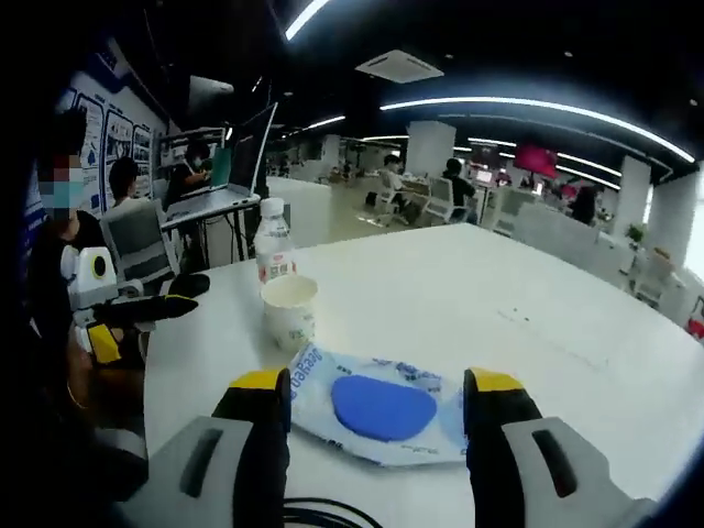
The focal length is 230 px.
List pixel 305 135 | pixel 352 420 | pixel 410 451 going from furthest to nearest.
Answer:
pixel 305 135 → pixel 352 420 → pixel 410 451

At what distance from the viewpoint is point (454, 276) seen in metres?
0.515

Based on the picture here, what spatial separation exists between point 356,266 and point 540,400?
1.449 ft

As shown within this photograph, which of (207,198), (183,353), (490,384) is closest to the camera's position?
(490,384)

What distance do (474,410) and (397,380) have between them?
18.9 cm

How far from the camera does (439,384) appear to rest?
0.769 feet

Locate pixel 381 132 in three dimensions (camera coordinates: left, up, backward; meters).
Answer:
(-0.154, 3.044, -4.562)

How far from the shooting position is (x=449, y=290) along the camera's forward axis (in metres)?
0.454

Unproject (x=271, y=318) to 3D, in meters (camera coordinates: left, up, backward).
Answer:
(0.120, -0.058, -0.250)

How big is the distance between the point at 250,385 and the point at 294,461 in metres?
0.143

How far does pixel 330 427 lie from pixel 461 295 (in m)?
0.353

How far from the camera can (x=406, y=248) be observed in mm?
660

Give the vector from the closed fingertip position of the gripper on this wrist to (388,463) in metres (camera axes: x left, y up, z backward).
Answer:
(-0.001, -0.105, -0.015)

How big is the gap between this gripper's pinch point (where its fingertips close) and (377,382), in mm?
125

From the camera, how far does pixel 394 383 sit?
0.238m

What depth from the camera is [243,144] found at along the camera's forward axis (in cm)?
57.4

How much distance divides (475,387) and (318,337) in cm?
26.1

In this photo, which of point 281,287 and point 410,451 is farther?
point 281,287

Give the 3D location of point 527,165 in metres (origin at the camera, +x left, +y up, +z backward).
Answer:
(-2.160, 1.463, -2.534)

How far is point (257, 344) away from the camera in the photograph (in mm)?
278

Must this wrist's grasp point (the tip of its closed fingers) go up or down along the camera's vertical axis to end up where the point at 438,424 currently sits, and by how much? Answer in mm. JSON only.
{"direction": "down", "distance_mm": 95}

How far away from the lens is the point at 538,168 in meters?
2.425

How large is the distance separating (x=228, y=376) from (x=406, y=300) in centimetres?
31.1

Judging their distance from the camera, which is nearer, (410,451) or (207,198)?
(410,451)

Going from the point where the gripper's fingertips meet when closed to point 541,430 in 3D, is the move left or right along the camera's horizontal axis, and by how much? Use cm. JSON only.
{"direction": "right", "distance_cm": 4.1}

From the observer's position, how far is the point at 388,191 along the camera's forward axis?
11.905ft

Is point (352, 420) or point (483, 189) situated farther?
point (483, 189)
